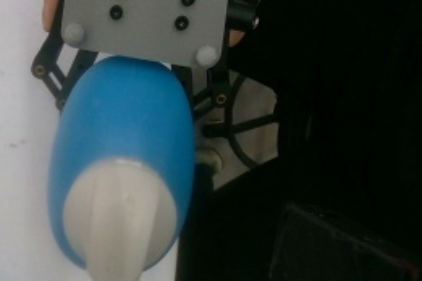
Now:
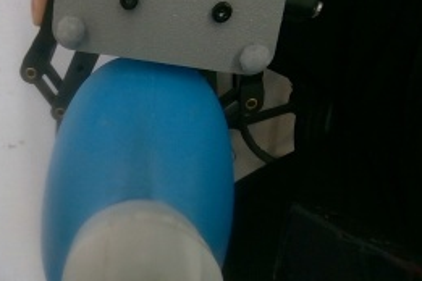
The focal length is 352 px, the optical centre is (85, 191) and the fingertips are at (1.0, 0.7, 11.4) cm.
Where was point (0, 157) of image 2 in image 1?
[2, 155]
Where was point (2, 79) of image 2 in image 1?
[6, 83]
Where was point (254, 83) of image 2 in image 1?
[223, 81]
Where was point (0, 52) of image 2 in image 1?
[5, 57]
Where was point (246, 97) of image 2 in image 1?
[217, 94]
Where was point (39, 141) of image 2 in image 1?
[39, 140]
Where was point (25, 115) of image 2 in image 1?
[26, 116]
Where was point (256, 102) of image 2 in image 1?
[225, 98]
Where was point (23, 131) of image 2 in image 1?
[24, 131]
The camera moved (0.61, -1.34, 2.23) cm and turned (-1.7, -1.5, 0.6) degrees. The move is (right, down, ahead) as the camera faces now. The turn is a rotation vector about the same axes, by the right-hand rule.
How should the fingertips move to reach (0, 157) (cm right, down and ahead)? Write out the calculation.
Same point in image 1: (2, 155)
Lens distortion: small, but there's too little parallax to triangulate reliably
Estimated depth ≈ 33.6 cm
Right of the camera = (x - centre x) × depth / focal length = (0 - 85) × 33.6 / 352 = -8.1 cm
Down from the camera = (y - centre y) × depth / focal length = (157 - 191) × 33.6 / 352 = -3.2 cm
From the fingertips = (right, down, depth) - fingertips = (-8.1, -3.2, 33.6) - (1.0, 0.7, 11.4) = (-9.1, -3.9, 22.2) cm
Between the fingers? no
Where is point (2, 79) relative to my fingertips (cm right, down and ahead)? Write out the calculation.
Same point in image 1: (6, 83)
Lens distortion: small
Without the rotation = (6, 83) rotated by (1.7, 1.5, -0.6) degrees = (14, 73)
Shift in x = 14 - 2 = 12 px
Pixels from centre = 14 - 85 = -71 px
Depth = (focal length × move right - pixels from centre × move ahead) / shift = (352 × 0.61 - (-71) × 2.23) / 12 = (214.72 - (-158.33)) / 12 = 373.05 / 12 = 31.1 cm
Right of the camera = (x - centre x) × depth / focal length = (2 - 85) × 31.1 / 352 = -7.3 cm
Down from the camera = (y - centre y) × depth / focal length = (79 - 191) × 31.1 / 352 = -9.9 cm
From the fingertips = (right, down, depth) - fingertips = (-7.3, -9.9, 31.1) - (1.0, 0.7, 11.4) = (-8.3, -10.6, 19.7) cm
Between the fingers? no
